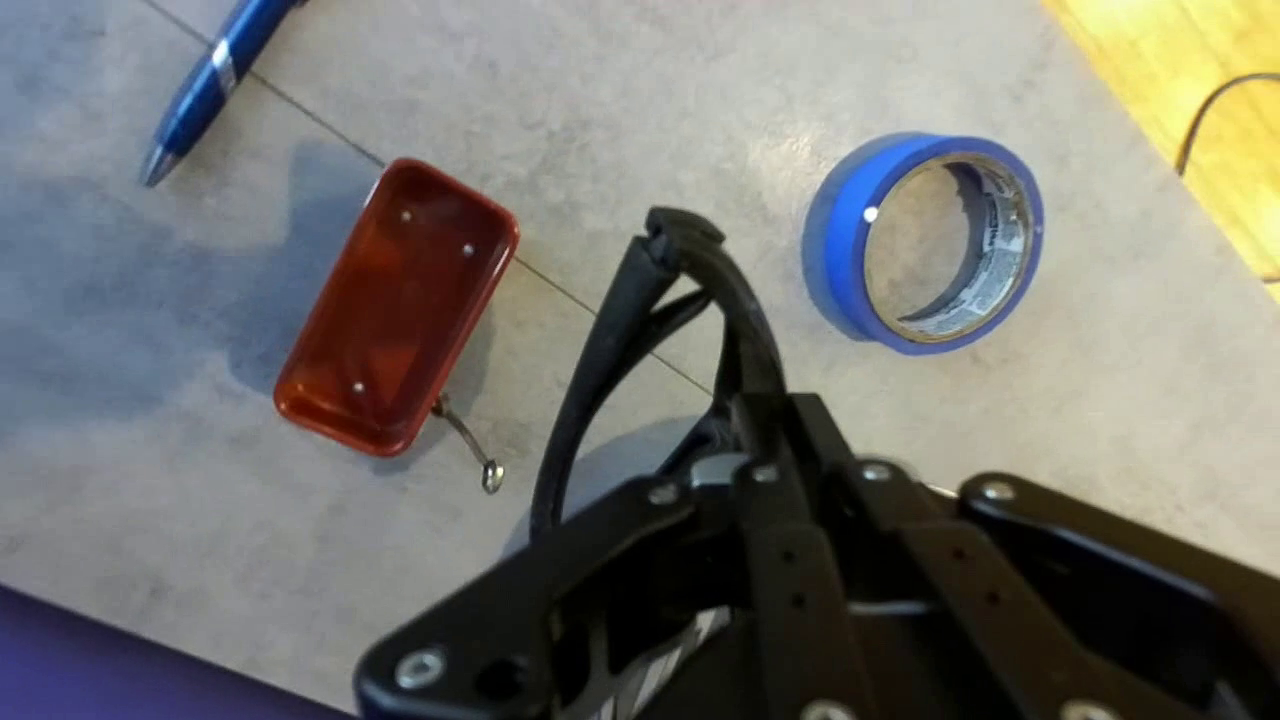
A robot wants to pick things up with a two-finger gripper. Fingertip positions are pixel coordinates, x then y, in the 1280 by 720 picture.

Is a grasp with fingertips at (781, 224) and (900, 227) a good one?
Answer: Yes

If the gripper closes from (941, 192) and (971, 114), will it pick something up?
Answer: Yes

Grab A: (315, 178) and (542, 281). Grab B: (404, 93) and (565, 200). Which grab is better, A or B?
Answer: A

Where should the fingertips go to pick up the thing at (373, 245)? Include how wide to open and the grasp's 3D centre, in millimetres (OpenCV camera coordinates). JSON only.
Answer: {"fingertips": [[308, 252], [488, 339]], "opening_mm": 72, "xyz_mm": [-92, -25, 280]}

